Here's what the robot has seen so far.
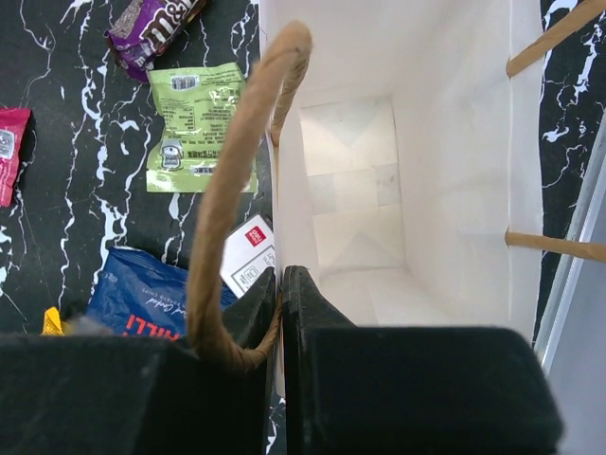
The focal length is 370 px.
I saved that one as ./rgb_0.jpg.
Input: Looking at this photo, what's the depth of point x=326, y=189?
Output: 32cm.
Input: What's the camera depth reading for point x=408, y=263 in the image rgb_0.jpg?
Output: 31cm.
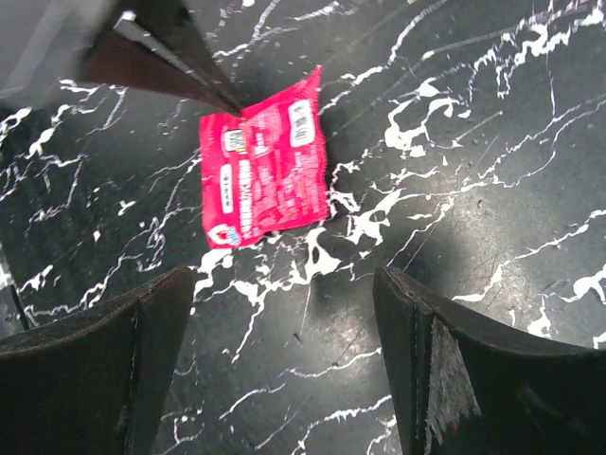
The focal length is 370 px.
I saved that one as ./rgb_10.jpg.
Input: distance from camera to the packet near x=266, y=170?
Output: 20cm.
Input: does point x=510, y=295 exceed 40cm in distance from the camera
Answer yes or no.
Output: No.
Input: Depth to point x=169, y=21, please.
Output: 15cm.
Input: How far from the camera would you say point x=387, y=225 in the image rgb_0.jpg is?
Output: 32cm.
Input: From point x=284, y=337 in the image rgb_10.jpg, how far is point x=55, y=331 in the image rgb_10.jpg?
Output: 16cm.
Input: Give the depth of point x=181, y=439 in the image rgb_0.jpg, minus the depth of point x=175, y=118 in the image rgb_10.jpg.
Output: -21cm.
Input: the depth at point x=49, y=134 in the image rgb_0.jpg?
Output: 32cm.
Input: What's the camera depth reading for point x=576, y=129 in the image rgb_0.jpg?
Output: 32cm.
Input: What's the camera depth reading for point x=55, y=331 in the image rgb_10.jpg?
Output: 8cm.
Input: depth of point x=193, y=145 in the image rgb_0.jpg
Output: 30cm.
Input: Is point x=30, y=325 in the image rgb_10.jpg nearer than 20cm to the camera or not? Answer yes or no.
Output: No.
